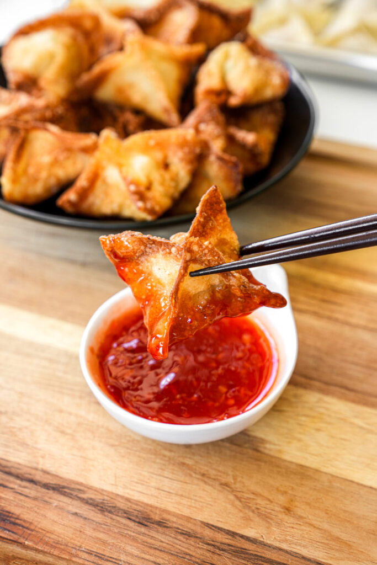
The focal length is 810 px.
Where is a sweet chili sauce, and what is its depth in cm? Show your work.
Position in the image: (187, 371)
Edges: (97, 371), (277, 368)
Span in pixels = sqrt((277 - 97)^2 + (371 - 368)^2) = 180 px
Real span ≈ 7.2 cm
Depth = focal length * real span / span in pixels = 810 * 7.2 / 180 = 32.4 cm
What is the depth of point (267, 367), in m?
0.328
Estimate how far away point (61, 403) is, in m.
0.351
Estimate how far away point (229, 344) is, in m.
0.335
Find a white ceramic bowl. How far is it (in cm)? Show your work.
Position in the image: (212, 429)
Edges: (95, 395), (297, 341)
Span in pixels = sqrt((297 - 95)^2 + (395 - 341)^2) = 209 px
Real span ≈ 8.2 cm
Depth = focal length * real span / span in pixels = 810 * 8.2 / 209 = 31.8 cm
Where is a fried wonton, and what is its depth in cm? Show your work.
Position in the image: (174, 283)
Edges: (118, 275), (285, 300)
Span in pixels = sqrt((285 - 118)^2 + (300 - 275)^2) = 169 px
Real span ≈ 6.4 cm
Depth = focal length * real span / span in pixels = 810 * 6.4 / 169 = 30.7 cm
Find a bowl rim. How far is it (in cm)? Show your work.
Position in the image: (164, 425)
Edges: (79, 357), (272, 403)
Span in pixels = sqrt((272 - 79)^2 + (403 - 357)^2) = 198 px
Real span ≈ 7.5 cm
Depth = focal length * real span / span in pixels = 810 * 7.5 / 198 = 30.7 cm
